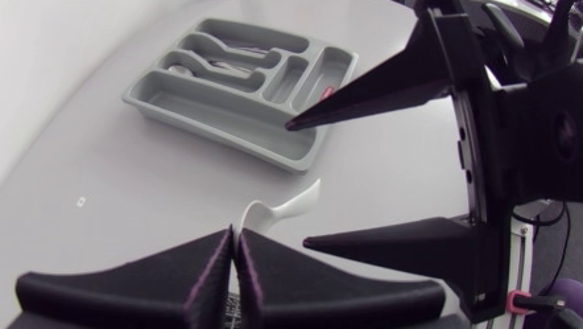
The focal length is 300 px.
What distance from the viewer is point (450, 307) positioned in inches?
12.50

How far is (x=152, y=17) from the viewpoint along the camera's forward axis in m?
0.77

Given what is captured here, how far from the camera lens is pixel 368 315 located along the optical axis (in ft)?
0.13

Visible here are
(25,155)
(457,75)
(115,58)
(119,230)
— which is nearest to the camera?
(457,75)

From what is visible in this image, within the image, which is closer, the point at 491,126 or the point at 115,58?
the point at 491,126

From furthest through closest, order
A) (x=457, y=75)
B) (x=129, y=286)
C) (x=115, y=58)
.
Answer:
(x=115, y=58)
(x=457, y=75)
(x=129, y=286)

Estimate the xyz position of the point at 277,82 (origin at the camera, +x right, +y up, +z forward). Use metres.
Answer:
(-0.022, 0.141, 0.502)

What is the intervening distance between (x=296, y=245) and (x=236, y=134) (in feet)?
0.68

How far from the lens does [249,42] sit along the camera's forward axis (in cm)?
59.8

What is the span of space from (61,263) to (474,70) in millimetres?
538

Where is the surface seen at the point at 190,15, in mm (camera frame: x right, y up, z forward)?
(-268, 419, 726)

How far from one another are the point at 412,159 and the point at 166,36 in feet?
2.10

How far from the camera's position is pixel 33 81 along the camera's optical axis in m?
0.47

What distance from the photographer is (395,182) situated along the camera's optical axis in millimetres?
422

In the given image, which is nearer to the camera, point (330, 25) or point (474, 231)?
point (474, 231)

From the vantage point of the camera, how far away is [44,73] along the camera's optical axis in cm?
48.8

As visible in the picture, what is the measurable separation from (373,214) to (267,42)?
402 mm

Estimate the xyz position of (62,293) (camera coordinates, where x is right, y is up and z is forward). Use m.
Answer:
(-0.034, -0.020, 0.032)

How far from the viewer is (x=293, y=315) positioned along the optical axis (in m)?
0.04

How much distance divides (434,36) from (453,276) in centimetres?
9.5

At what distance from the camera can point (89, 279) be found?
4.1 cm

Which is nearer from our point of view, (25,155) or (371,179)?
(371,179)

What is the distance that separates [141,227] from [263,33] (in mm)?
439
